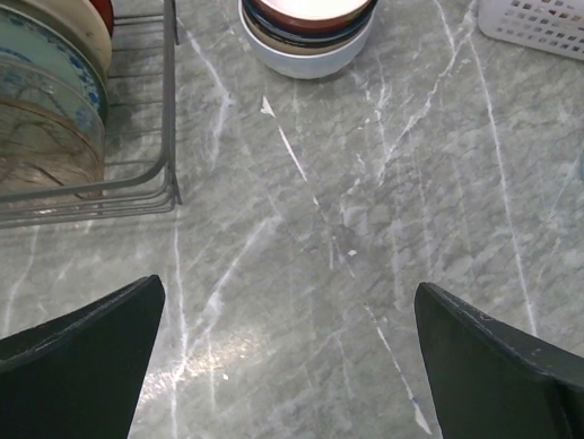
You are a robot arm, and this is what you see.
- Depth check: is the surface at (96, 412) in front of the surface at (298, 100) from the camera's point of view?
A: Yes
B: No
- A
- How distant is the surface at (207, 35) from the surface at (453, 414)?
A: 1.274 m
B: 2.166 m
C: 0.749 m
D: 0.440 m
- D
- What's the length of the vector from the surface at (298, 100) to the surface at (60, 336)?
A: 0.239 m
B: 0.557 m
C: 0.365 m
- C
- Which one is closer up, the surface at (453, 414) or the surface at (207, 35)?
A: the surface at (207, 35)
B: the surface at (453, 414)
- B
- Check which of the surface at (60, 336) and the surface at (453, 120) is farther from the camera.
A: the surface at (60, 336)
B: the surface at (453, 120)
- B
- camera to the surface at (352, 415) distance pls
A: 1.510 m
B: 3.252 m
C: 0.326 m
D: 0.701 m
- C
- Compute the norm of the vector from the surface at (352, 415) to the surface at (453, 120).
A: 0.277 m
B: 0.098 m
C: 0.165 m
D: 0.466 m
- A
